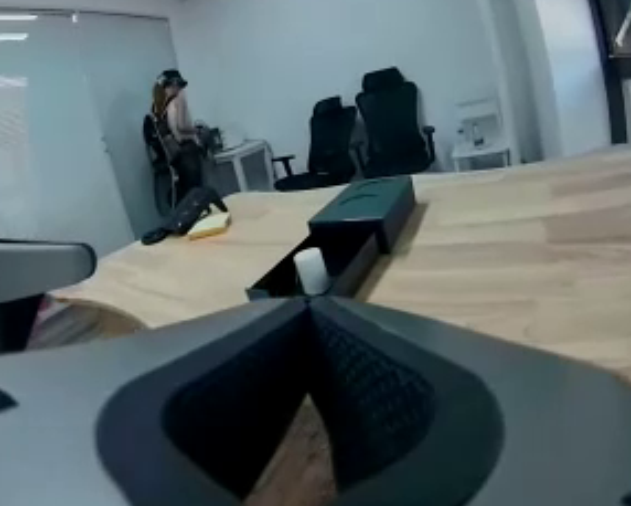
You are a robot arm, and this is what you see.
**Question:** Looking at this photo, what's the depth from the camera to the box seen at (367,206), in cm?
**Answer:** 63.3

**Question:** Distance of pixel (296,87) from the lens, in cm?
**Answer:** 286.0

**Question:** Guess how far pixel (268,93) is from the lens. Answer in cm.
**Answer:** 300.9

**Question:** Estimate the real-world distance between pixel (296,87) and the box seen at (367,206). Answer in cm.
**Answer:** 267.5

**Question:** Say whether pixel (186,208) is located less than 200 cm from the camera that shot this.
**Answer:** Yes

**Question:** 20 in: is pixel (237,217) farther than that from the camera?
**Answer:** Yes

